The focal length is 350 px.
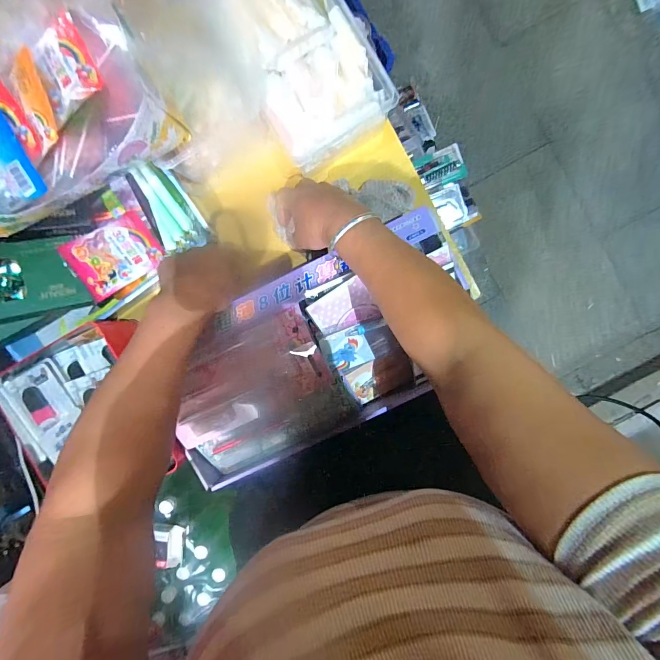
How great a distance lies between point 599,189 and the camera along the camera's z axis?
37.78 inches

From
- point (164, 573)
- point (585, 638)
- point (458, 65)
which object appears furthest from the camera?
point (458, 65)

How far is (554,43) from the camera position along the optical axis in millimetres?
907

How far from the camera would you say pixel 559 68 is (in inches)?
36.22

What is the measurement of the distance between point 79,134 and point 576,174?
3.733 feet

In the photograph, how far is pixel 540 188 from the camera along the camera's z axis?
97.7cm

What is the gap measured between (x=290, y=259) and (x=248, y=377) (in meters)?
0.17

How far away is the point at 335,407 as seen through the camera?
42.1cm

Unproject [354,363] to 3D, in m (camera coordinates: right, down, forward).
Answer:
(0.030, 0.040, 0.419)

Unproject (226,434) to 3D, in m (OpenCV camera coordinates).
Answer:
(-0.123, 0.125, 0.426)

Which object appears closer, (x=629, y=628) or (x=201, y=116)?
(x=629, y=628)

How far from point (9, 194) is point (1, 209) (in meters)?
0.02

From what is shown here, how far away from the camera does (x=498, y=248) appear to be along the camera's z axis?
970mm

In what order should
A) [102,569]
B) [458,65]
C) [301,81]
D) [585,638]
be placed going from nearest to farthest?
[585,638], [102,569], [301,81], [458,65]

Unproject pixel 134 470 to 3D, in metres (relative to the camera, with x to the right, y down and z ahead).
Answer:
(-0.145, 0.105, 0.268)

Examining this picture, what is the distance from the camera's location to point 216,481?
43.0 cm

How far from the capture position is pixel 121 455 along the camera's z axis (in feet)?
0.88

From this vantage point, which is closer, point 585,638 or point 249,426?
point 585,638

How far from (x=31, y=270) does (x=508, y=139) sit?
1.07m

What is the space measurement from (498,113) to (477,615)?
1119 mm

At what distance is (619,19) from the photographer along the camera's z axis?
0.91 metres

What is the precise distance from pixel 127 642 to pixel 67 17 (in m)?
0.50
